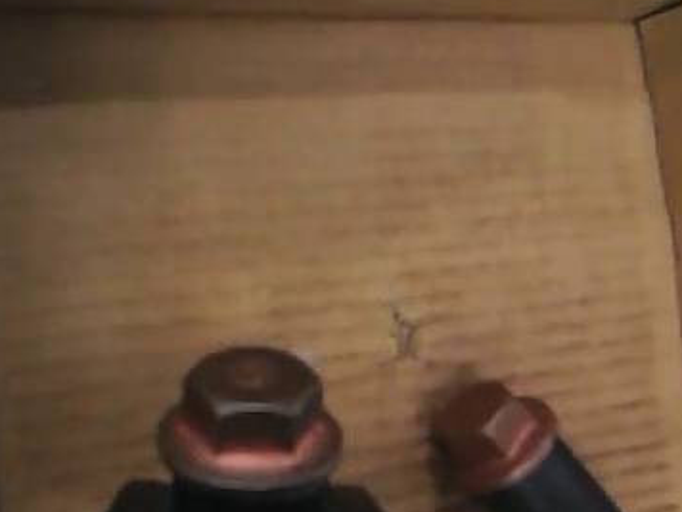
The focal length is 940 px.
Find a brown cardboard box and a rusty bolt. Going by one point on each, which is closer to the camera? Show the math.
Brown cardboard box: at (518, 121), depth: about 17.2 cm
Rusty bolt: at (250, 424), depth: about 9.9 cm
Comparison: 9.9 < 17.2
Closer: rusty bolt
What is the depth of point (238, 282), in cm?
15.1
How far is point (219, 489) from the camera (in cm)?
9.8
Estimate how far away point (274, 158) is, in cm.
15.4
